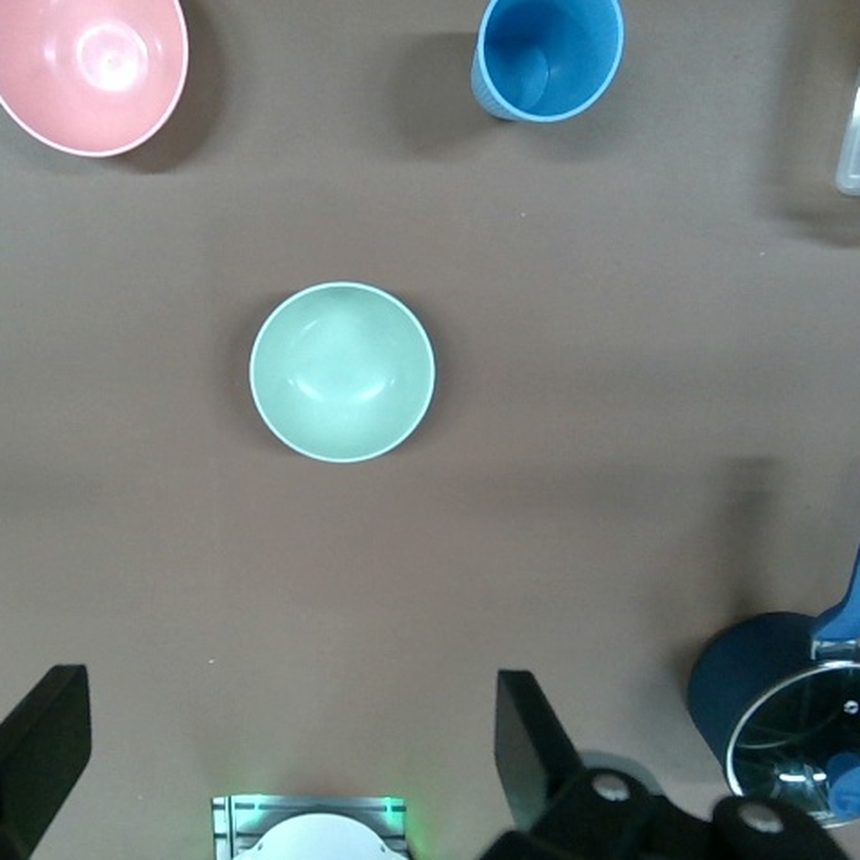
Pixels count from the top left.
The separation between the fingertips and the green bowl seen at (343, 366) measures 42 centimeters.
